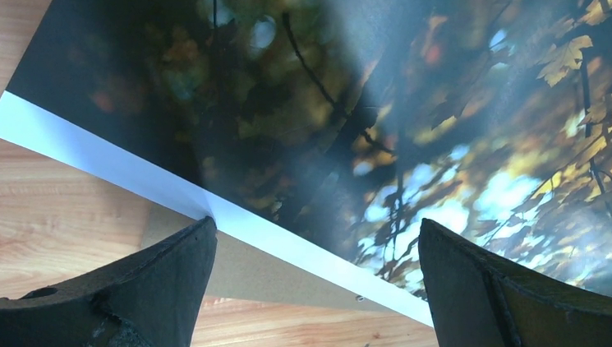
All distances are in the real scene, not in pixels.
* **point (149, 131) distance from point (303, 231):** 0.078 m.
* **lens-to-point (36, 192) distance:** 0.131 m.
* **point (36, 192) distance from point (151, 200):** 0.039 m.
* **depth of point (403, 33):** 0.117 m.
